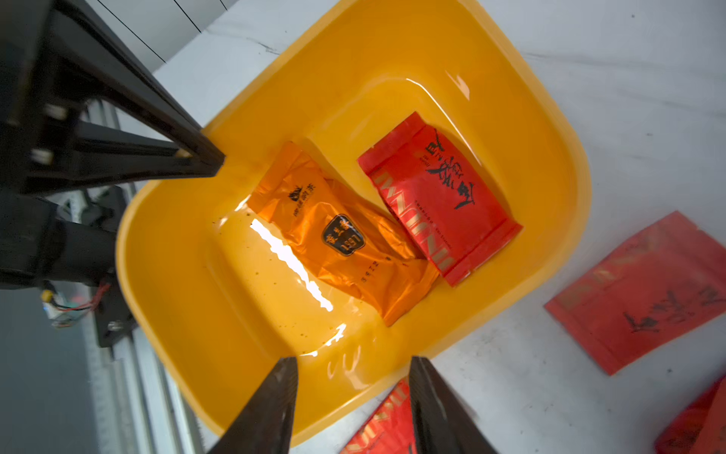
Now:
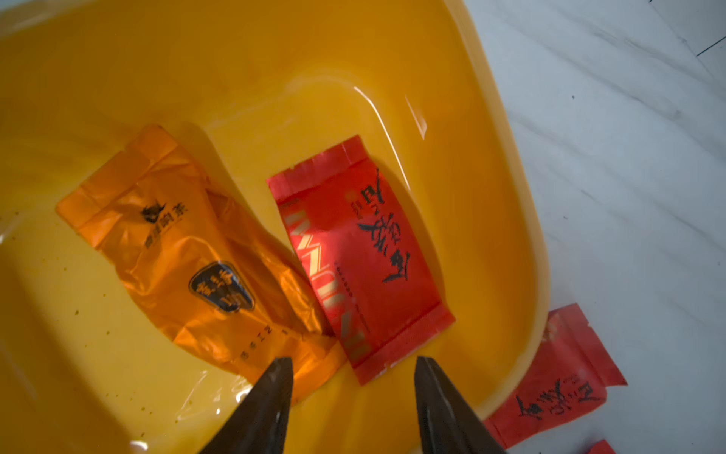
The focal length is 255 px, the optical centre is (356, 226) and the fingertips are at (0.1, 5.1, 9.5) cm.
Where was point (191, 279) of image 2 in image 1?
[322, 232]
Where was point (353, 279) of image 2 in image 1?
[431, 209]
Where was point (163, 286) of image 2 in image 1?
[308, 238]
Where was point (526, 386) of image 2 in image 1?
[633, 303]
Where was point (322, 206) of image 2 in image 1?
[399, 165]
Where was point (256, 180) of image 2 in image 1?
[350, 162]
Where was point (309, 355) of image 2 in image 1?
[408, 280]
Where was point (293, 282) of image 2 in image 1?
[386, 226]
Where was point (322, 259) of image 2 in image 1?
[405, 200]
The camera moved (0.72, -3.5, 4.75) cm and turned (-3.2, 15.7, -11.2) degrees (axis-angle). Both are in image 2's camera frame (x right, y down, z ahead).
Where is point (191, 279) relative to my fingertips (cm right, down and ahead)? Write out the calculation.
Same point in image 1: (322, 232)
Lens distortion: small
Corrected for the turn = (322, 232) rotated by (3.2, -15.7, 11.2) degrees = (247, 203)
Disparity in y = 203 - 279 = -76 px
Pixels from centre = 203 - 226 = -23 px
Depth = (focal length * move down - pixels from centre * move ahead) / disparity = (255 * (-3.5) - (-23) * 4.75) / (-76) = (-892.5 - (-109.25)) / (-76) = -783.25 / (-76) = 10.3 cm
Right of the camera = (x - centre x) * depth / focal length = (191 - 356) * 10.3 / 255 = -6.7 cm
Down from the camera = (y - centre y) * depth / focal length = (279 - 226) * 10.3 / 255 = 2.1 cm
Offset = (right, down, depth) - fingertips = (-6.7, 2.1, 10.3) - (0.1, 5.1, 9.5) = (-6.8, -3.0, 0.8) cm
Would closing now pinch that exact spot? no
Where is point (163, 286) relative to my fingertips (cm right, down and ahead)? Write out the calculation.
Same point in image 1: (308, 238)
Lens distortion: small
Corrected for the turn = (308, 238) rotated by (3.2, -15.7, 11.2) degrees = (230, 206)
Disparity in y = 206 - 286 = -80 px
Pixels from centre = 206 - 226 = -20 px
Depth = (focal length * move down - pixels from centre * move ahead) / disparity = (255 * (-3.5) - (-20) * 4.75) / (-80) = (-892.5 - (-95)) / (-80) = -797.5 / (-80) = 10.0 cm
Right of the camera ≈ -7.6 cm
Down from the camera ≈ 2.2 cm
Offset = (right, down, depth) - fingertips = (-7.6, 2.2, 10.0) - (0.1, 5.1, 9.5) = (-7.7, -2.9, 0.5) cm
Would closing now pinch that exact spot? no
